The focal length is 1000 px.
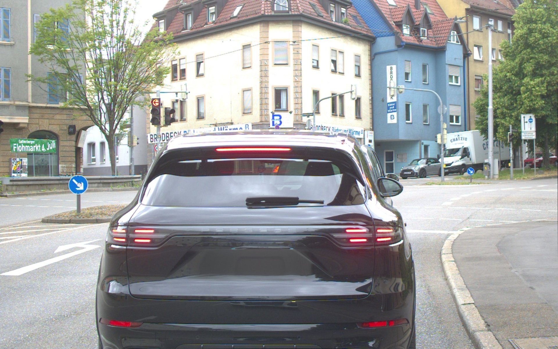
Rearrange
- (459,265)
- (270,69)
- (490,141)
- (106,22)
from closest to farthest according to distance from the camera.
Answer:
(459,265)
(106,22)
(270,69)
(490,141)

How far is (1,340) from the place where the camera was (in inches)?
316

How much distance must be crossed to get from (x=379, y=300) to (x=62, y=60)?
53.4 m

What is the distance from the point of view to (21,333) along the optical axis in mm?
8270

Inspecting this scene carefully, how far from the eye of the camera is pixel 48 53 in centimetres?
5160

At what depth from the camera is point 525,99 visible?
6498 cm

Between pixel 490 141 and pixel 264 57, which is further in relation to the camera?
pixel 490 141

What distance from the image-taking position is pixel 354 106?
7497cm

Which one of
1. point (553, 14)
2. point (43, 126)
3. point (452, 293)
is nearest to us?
point (452, 293)

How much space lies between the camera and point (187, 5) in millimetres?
79478

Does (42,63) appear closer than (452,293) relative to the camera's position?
No

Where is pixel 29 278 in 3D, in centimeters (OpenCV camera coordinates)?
(-292, 126, 1173)

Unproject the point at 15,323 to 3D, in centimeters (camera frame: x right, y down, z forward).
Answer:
(-231, 134, 881)

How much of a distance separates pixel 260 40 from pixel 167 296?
65.1 m

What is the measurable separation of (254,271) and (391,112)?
73.6 metres

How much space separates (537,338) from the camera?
24.8 feet

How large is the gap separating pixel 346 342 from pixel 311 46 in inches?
2548

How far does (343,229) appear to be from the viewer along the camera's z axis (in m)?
5.58

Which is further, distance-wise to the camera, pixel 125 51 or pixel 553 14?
pixel 553 14

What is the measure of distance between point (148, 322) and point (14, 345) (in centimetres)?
267

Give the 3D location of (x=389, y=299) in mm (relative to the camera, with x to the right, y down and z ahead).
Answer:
(627, 708, 5541)

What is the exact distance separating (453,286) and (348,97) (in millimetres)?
63936

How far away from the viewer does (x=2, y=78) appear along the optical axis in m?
58.5
